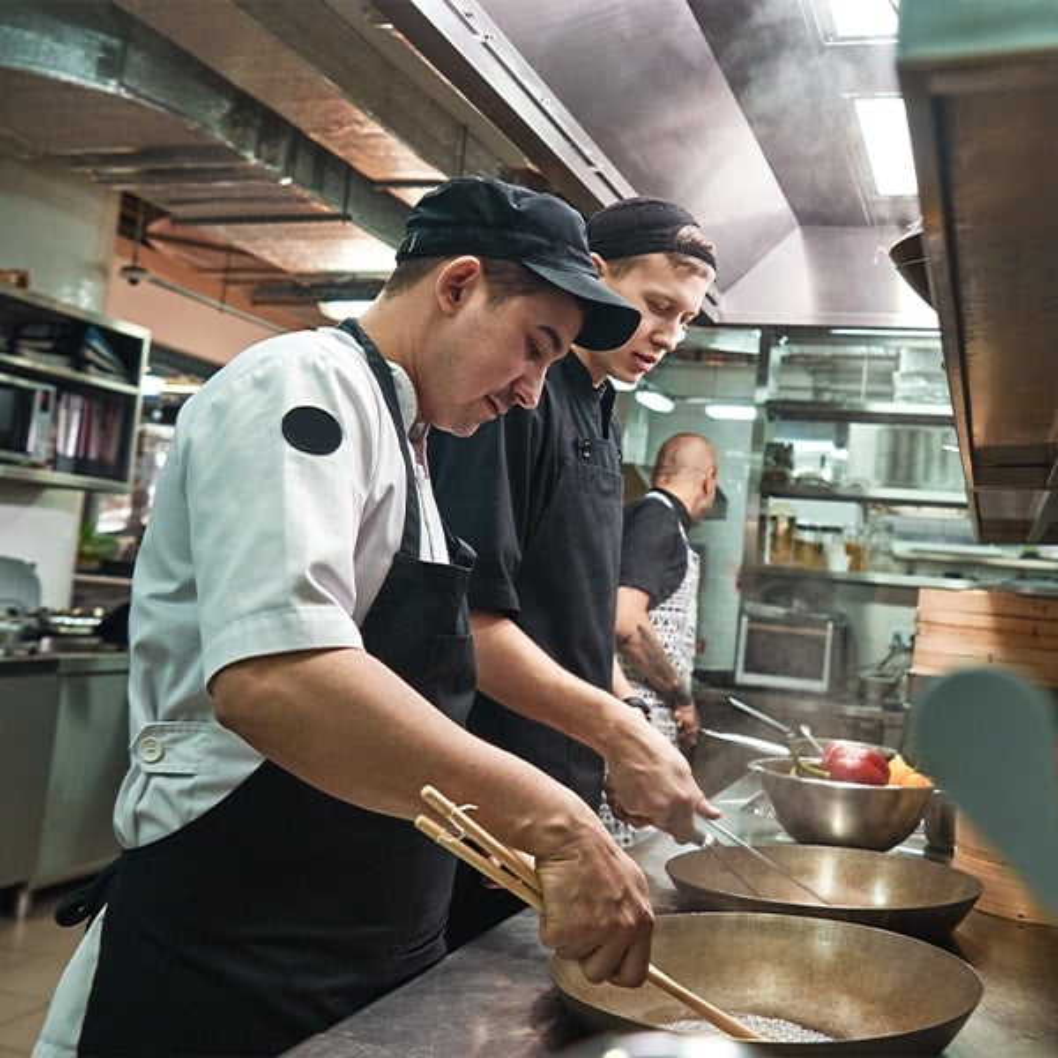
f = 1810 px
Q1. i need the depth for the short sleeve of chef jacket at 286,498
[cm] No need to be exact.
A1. 139

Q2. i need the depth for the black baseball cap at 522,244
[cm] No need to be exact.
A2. 164

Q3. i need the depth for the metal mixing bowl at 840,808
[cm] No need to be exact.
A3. 203

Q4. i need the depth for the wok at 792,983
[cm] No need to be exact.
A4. 156

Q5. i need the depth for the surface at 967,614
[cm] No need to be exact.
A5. 207

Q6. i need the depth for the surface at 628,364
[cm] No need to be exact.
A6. 229

